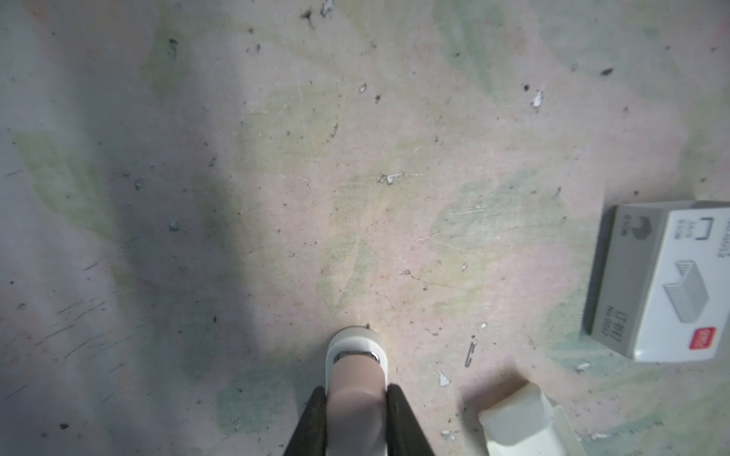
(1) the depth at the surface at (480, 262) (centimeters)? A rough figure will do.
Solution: 10 cm from the camera.
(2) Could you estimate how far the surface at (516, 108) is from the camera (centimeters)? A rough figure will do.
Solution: Looks like 9 cm.
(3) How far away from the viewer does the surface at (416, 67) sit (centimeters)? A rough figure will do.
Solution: Maybe 9 cm.
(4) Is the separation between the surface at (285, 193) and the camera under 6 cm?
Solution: no
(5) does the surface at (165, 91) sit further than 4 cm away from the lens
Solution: yes
